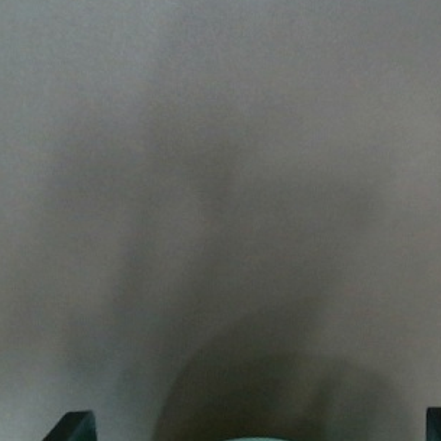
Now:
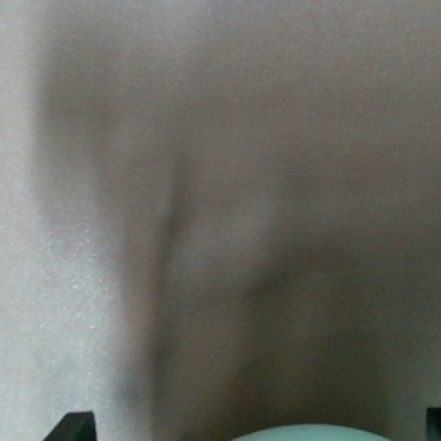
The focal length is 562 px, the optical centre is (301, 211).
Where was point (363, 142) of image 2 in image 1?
[343, 253]
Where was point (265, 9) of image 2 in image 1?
[302, 167]
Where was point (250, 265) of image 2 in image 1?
[255, 320]
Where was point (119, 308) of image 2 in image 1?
[159, 336]
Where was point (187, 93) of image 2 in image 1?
[244, 206]
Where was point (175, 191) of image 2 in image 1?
[220, 264]
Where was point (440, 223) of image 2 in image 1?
[381, 312]
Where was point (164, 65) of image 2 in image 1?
[234, 187]
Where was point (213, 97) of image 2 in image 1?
[259, 211]
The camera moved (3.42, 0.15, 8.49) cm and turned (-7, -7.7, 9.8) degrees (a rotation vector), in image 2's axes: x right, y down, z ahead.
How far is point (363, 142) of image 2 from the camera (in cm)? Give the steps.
Same point in image 1: (343, 253)
Lens distortion: small
Corrected for the turn = (343, 253) rotated by (7, 7.7, -9.8) degrees = (421, 170)
Disparity in x = 421 − 363 = 58 px
Pixels from centre = 421 − 301 = 120 px
Depth = (focal length × move right − pixels from centre × move ahead) ÷ disparity = (562 × 3.42 − 120 × 8.49) ÷ 58 = (1922.04 − 1018.8) ÷ 58 = 903.24 ÷ 58 = 15.6 cm
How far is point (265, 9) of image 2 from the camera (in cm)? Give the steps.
Same point in image 1: (302, 167)
Lens distortion: small
Corrected for the turn = (302, 167) rotated by (7, 7.7, -9.8) degrees = (365, 90)
Disparity in x = 365 − 265 = 100 px
Pixels from centre = 365 − 301 = 64 px
Depth = (focal length × move right − pixels from centre × move ahead) ÷ disparity = (562 × 3.42 − 64 × 8.49) ÷ 100 = (1922.04 − 543.36) ÷ 100 = 1378.68 ÷ 100 = 13.8 cm
